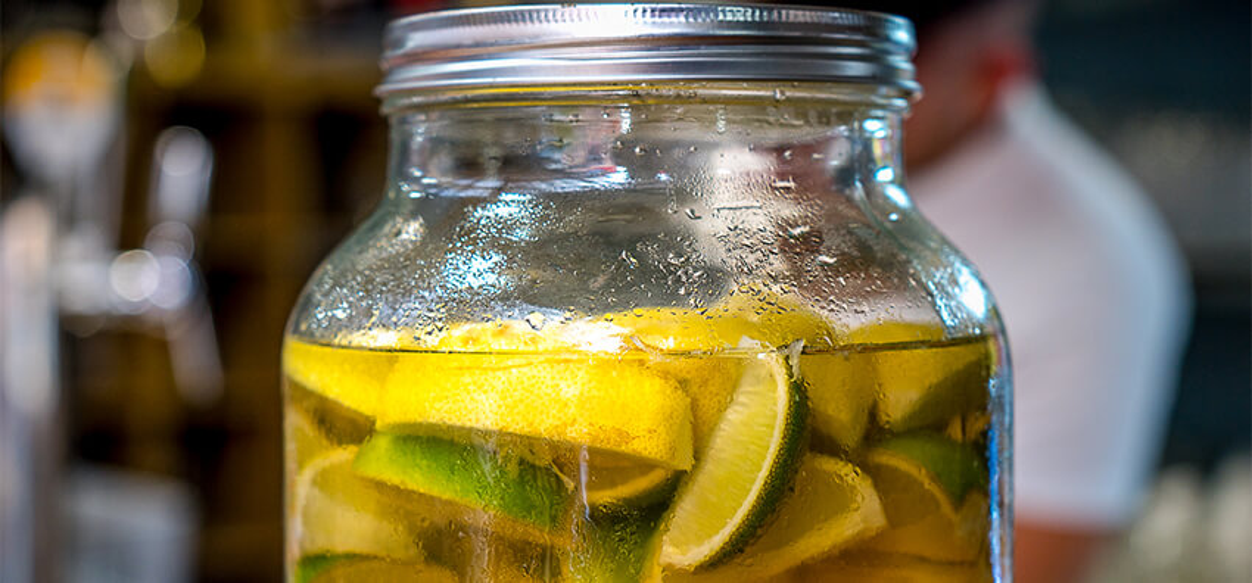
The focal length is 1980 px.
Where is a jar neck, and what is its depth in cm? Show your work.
Position in the image: (644, 143)
Opposite edges: (392, 147), (900, 134)
Span in the image = sqrt((900 - 392)^2 + (147 - 134)^2) = 508 px
Actual span ≈ 11.0 cm
Depth = focal length * actual span / span in the image = 1980 * 11.0 / 508 = 42.9 cm
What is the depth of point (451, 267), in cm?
41.7
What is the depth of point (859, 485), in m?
0.397
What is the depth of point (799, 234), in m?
0.420
